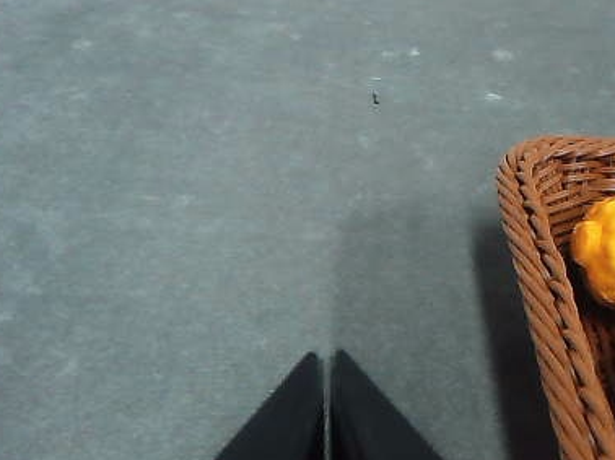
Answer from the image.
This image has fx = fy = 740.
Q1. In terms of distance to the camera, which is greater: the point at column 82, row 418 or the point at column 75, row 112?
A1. point at column 75, row 112

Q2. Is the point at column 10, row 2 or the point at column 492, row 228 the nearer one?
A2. point at column 492, row 228

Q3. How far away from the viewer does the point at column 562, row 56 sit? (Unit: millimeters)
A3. 542

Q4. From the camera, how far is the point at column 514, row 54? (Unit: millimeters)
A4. 544

